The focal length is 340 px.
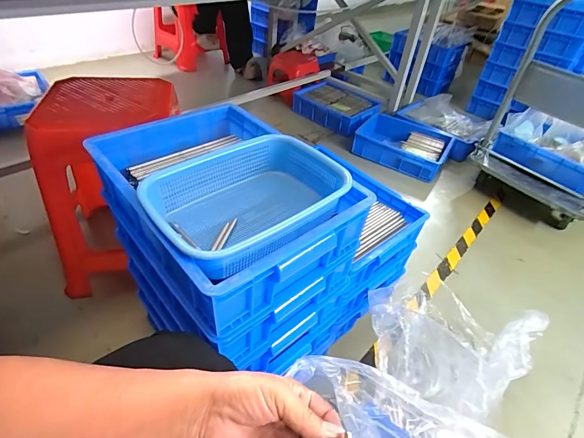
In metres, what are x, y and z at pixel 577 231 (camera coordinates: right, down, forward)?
(1.061, 0.046, 1.269)

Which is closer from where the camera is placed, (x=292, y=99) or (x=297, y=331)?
(x=297, y=331)

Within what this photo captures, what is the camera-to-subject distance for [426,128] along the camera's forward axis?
169.4 centimetres

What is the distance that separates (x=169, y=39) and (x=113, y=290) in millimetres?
1678

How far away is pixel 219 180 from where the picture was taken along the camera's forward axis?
0.59m

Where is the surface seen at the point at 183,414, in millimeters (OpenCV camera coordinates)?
(-89, 160, 279)

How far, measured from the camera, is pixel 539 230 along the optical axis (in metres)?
1.31

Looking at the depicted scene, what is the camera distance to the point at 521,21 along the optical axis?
179.4cm

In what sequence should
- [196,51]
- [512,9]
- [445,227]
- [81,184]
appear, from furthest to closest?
[196,51]
[512,9]
[445,227]
[81,184]

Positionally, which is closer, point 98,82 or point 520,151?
point 98,82

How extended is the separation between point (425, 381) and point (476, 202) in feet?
2.90

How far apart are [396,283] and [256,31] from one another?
2.23 m

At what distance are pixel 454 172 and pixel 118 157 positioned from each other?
4.684 ft

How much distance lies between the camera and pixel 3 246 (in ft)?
3.36

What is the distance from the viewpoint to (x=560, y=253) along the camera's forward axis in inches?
48.00

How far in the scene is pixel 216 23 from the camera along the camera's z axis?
2068 mm

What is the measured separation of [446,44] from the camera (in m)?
2.12

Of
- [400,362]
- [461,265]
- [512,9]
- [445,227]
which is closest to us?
[400,362]

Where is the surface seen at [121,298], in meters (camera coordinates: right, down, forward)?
(-0.468, 0.219, 0.936)

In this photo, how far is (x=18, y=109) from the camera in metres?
1.40

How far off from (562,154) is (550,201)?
0.611ft

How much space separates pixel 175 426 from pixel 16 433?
0.12m

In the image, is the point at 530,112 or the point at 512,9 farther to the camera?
the point at 512,9
